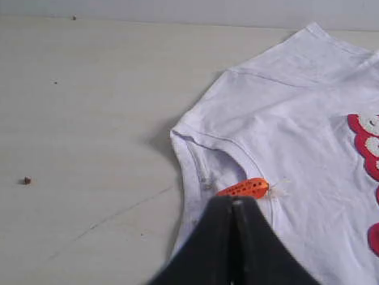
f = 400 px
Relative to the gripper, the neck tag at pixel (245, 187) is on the right.
